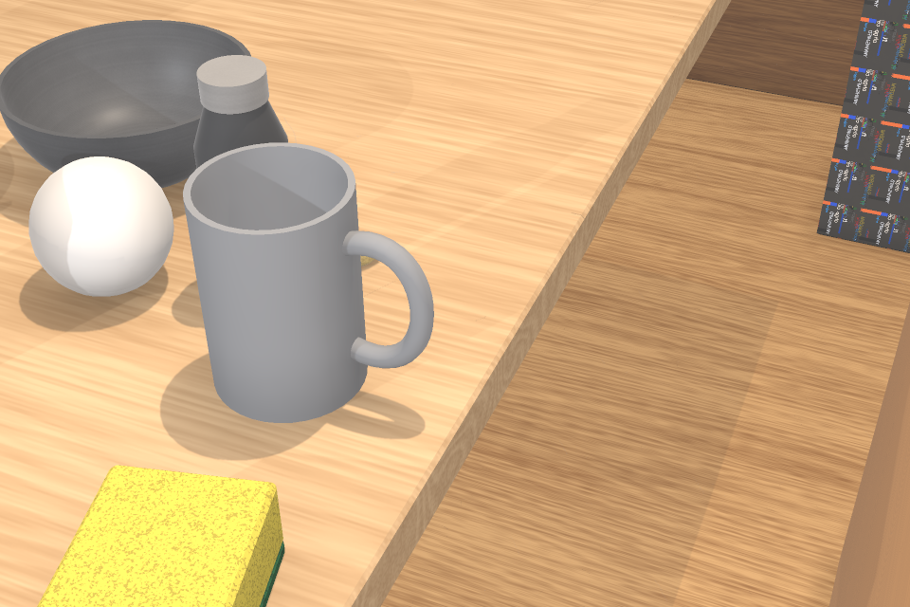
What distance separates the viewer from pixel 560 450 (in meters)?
1.75

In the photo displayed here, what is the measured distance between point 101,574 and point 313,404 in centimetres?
13.4

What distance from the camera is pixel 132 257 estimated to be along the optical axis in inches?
22.53

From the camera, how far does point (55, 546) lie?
0.48 metres

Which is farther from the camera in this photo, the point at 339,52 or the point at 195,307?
the point at 339,52

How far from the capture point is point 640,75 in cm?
78.5

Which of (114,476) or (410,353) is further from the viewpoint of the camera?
(410,353)

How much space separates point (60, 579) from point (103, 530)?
0.079 feet

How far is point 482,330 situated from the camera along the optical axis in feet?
1.91

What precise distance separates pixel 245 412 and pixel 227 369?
0.073 feet

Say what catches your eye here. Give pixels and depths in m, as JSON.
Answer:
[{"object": "ball", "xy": [100, 227], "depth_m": 0.562}]

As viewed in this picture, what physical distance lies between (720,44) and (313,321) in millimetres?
2206

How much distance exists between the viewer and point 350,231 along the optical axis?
499mm

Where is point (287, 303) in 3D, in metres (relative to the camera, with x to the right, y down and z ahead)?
(-0.067, 0.000, 0.495)

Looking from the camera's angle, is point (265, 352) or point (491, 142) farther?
point (491, 142)

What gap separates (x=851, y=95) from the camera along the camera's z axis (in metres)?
2.00

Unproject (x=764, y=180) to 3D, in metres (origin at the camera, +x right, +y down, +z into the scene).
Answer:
(0.576, -0.228, 2.312)

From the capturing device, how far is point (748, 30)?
8.257 ft
